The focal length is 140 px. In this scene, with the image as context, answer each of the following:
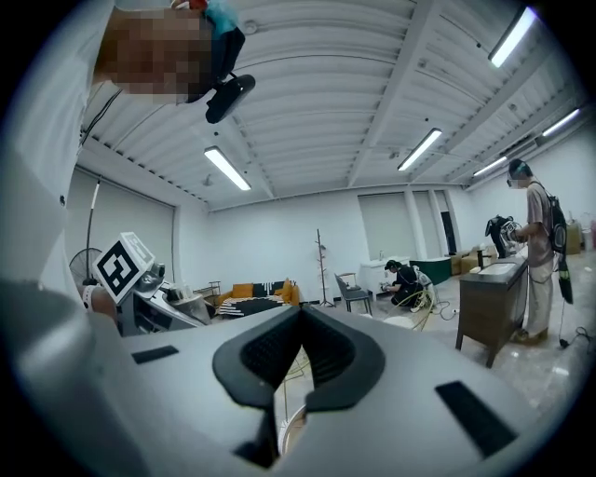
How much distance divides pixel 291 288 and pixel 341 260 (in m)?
1.353

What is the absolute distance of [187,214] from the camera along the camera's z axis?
2798 mm

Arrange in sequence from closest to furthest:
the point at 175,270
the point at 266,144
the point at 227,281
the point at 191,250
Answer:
the point at 266,144 < the point at 175,270 < the point at 191,250 < the point at 227,281

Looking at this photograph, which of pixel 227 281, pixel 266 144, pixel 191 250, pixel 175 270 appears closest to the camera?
pixel 266 144

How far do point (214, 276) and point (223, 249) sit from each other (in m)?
0.773

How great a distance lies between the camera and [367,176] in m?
3.318

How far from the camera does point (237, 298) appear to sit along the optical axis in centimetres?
293.0

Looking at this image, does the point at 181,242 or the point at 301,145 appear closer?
the point at 301,145

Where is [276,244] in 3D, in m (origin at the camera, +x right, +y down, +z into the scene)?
(-0.620, 0.186, 3.414)

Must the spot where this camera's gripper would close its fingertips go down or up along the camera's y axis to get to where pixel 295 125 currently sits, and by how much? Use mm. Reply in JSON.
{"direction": "up", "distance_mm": 1611}

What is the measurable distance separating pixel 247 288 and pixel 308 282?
59.15 inches

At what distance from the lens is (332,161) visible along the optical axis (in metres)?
2.601

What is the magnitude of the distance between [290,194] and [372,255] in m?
2.651

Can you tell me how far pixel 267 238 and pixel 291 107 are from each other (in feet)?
9.006

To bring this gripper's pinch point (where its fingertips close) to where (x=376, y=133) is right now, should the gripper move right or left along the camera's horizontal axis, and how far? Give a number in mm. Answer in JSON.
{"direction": "right", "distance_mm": 1097}

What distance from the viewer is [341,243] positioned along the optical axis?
3338 millimetres

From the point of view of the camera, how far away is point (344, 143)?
6.920 feet

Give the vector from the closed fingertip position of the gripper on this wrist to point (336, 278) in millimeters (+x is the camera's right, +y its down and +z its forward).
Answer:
(608, 648, 2197)

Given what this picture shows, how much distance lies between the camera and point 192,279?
269.3 centimetres

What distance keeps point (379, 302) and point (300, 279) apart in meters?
1.829

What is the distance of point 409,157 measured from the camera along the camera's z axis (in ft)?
6.568

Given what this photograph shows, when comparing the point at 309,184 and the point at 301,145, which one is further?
the point at 309,184

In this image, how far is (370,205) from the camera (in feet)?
11.913

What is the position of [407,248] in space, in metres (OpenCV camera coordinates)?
(2.989, 0.318, 3.411)

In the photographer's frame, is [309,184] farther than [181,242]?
Yes

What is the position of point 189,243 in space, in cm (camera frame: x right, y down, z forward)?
(-263.1, 15.6, 279.8)

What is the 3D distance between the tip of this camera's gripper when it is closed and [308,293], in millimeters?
3375
